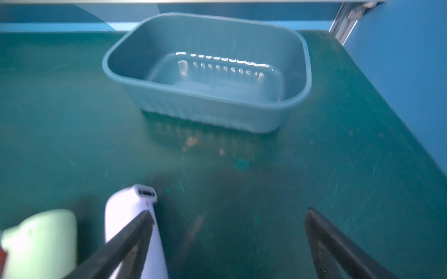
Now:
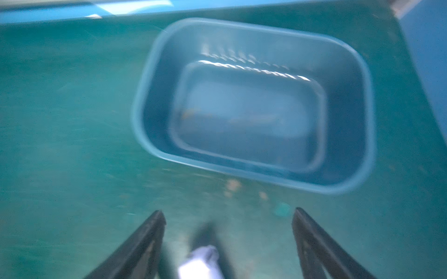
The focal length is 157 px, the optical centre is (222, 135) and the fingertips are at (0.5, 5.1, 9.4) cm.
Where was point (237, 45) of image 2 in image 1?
[206, 35]
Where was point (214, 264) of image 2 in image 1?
[147, 201]
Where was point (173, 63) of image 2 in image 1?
[152, 46]
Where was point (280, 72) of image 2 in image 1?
[244, 61]
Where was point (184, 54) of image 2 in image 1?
[162, 42]
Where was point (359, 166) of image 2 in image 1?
[301, 91]
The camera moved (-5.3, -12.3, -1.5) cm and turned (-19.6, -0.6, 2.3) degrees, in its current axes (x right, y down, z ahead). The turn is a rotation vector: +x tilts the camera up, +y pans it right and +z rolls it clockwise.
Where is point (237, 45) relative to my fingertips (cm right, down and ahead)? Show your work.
Same point in image 1: (206, 35)
Lens distortion: small
Corrected for the turn = (206, 35) rotated by (19.6, 0.6, -2.3) degrees = (195, -65)
Parallax in y = -65 − 45 = -110 px
Pixels from centre = -65 − 135 = -200 px
Depth = (focal length × move down − pixels from centre × move ahead) / parallax = (157 × (-12.3) − (-200) × (-1.5)) / (-110) = (-1931.1 − 300) / (-110) = -2231.1 / (-110) = 20.3 cm
Right of the camera ≈ 2.0 cm
Down from the camera ≈ -10.8 cm
Offset = (right, down, depth) − fingertips = (2.0, -10.8, 20.3) − (0.5, 5.1, 9.4) = (1.5, -15.9, 10.9) cm
Between the fingers? no
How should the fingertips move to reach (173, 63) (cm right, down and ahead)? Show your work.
Same point in image 1: (152, 46)
Lens distortion: small
Corrected for the turn = (152, 46) rotated by (19.6, 0.6, -2.3) degrees = (126, -41)
Parallax in y = -41 − 63 = -104 px
Pixels from centre = -41 − 135 = -176 px
Depth = (focal length × move down − pixels from centre × move ahead) / parallax = (157 × (-12.3) − (-176) × (-1.5)) / (-104) = (-1931.1 − 264) / (-104) = -2195.1 / (-104) = 21.1 cm
Right of the camera ≈ -6.6 cm
Down from the camera ≈ -9.0 cm
Offset = (right, down, depth) − fingertips = (-6.6, -9.0, 21.1) − (0.5, 5.1, 9.4) = (-7.1, -14.1, 11.7) cm
Between the fingers? no
